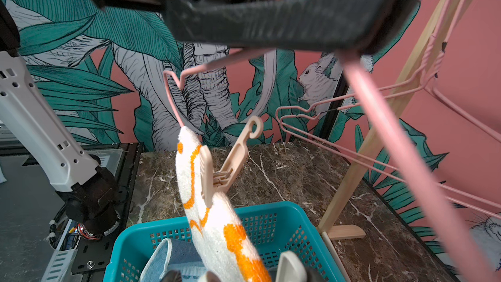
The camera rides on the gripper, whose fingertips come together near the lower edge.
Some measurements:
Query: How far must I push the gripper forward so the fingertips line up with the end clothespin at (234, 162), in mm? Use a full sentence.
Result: For the fingertips to be even with the end clothespin at (234, 162), the arm must advance 77mm.
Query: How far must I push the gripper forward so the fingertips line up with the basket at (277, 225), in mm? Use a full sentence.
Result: For the fingertips to be even with the basket at (277, 225), the arm must advance 269mm.
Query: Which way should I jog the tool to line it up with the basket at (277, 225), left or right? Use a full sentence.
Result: Compared with the jaws, the basket at (277, 225) is off to the right.
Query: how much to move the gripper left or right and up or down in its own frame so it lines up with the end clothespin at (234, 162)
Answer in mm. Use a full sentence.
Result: To center the end clothespin at (234, 162) on the tool axis, the gripper moves 5mm left and 21mm up.
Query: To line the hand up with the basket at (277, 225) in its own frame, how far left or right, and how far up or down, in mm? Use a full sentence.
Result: The alignment correction needed for the basket at (277, 225) in the end effector's frame is 82mm right and 211mm down.
